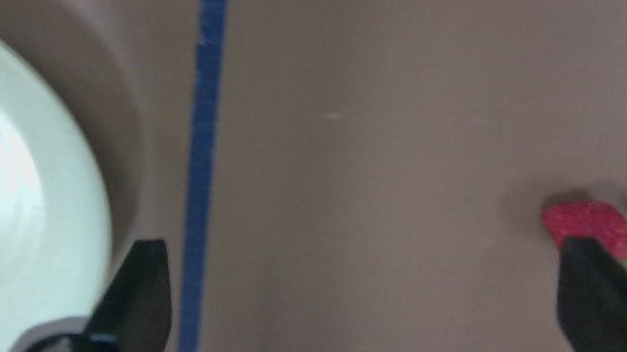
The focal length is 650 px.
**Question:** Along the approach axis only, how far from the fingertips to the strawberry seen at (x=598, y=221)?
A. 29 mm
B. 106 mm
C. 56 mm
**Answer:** B. 106 mm

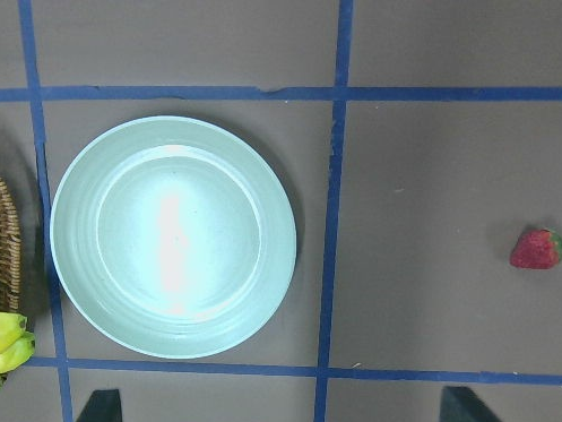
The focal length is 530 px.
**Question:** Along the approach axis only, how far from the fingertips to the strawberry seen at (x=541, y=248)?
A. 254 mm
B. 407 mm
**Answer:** A. 254 mm

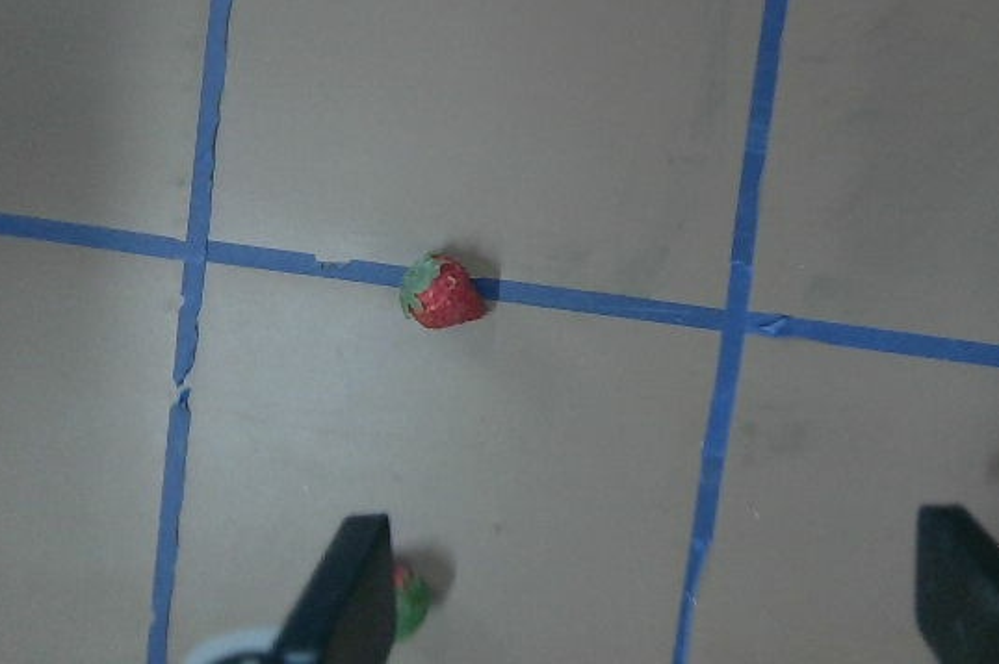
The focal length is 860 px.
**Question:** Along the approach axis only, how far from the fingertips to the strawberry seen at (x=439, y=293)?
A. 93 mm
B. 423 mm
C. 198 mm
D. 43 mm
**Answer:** C. 198 mm

